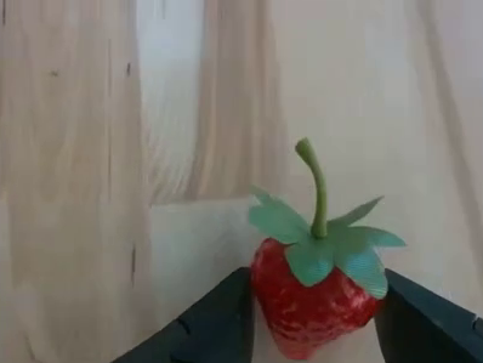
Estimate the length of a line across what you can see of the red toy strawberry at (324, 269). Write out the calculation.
True size ~ 4.1 cm
Opposite edges: (255, 205), (373, 314)
Size in the image = sqrt((373 - 255)**2 + (314 - 205)**2) = 161 px
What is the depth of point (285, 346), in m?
0.104
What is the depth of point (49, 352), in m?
0.108
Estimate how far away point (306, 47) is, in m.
0.135
